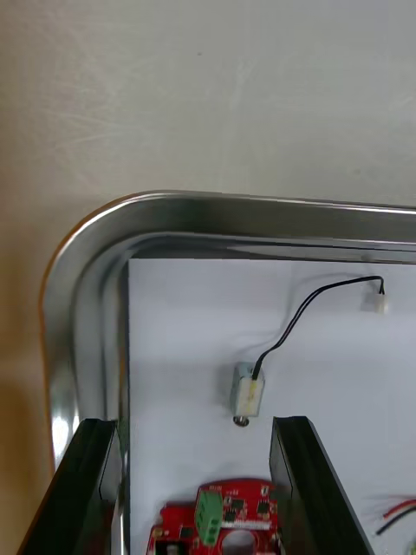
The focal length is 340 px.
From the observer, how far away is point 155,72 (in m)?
0.115

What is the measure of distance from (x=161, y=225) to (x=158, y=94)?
0.051m

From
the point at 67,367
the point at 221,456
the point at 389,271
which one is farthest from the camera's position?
the point at 221,456

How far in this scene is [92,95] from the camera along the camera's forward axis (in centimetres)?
11.5

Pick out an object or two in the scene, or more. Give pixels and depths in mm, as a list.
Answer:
- metal tray [87,287]: 105 mm

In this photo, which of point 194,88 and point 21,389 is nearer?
point 194,88

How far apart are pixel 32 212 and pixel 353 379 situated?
15.3 centimetres

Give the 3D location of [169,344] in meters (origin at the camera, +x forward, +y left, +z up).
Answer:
(0.141, 0.013, -0.031)

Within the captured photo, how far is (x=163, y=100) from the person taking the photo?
4.62 inches

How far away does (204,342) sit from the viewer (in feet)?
0.468

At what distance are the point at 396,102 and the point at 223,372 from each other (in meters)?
0.125

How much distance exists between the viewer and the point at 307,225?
10.2cm

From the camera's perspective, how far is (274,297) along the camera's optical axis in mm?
140

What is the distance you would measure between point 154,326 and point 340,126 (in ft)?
0.341

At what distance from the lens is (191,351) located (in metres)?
0.143

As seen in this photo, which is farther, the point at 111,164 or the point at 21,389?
the point at 21,389

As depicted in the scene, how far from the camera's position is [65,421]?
11.4 centimetres

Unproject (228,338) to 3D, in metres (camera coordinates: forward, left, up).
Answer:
(0.143, -0.012, -0.029)
